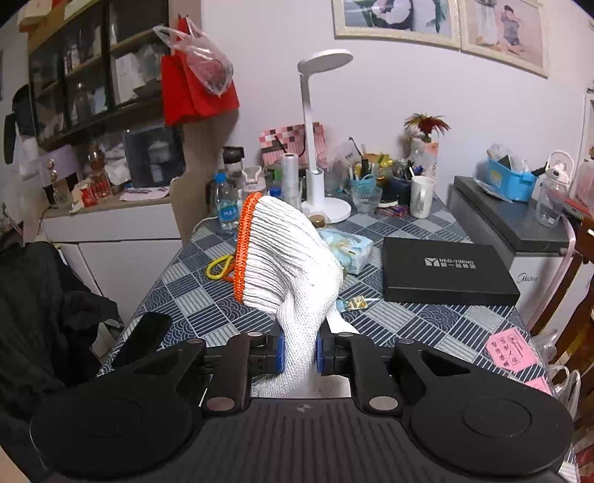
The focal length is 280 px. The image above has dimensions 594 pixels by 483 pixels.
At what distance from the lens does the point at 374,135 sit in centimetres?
101.9

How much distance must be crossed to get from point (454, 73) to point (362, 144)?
1.747 ft

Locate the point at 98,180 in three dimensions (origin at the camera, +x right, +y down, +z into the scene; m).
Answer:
(-0.836, -0.307, 0.876)

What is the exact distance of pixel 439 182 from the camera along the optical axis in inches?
42.99

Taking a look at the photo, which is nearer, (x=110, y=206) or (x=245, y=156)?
(x=110, y=206)

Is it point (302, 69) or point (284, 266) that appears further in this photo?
point (302, 69)

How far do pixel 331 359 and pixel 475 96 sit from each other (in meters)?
1.247

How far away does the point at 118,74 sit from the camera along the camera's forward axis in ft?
2.416

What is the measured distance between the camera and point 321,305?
0.123 metres

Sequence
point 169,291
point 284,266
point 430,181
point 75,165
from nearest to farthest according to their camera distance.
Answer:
point 284,266
point 169,291
point 430,181
point 75,165

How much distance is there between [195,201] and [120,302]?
2.310 ft

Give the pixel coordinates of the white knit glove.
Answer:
(293, 268)

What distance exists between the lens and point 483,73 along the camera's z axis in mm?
781

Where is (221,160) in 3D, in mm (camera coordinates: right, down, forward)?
(-359, -415, 1124)

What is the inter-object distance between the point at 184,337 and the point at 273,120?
0.891 metres

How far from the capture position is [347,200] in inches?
38.19

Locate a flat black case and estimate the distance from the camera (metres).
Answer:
(446, 269), 0.559 metres

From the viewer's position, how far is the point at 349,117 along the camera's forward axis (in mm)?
992

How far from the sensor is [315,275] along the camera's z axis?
129mm
